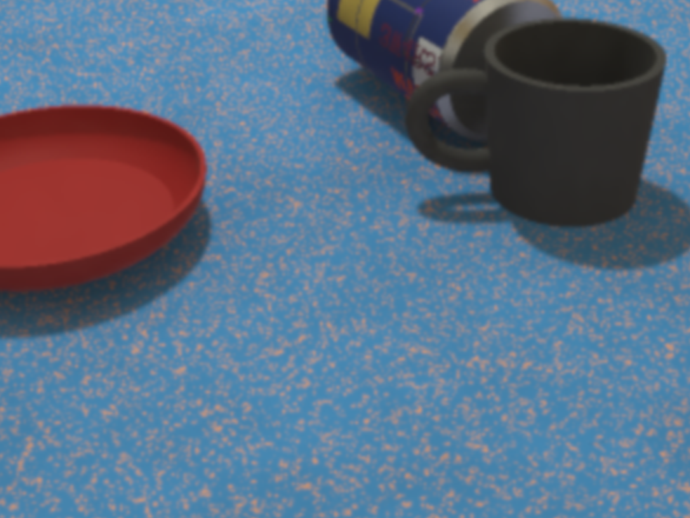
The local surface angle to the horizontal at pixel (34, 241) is 0°.
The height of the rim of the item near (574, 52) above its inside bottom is 6.1 cm.
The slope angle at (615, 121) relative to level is 86°.
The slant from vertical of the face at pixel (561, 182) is 5°.
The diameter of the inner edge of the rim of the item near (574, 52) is 6.6 cm.
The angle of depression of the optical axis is 34°.
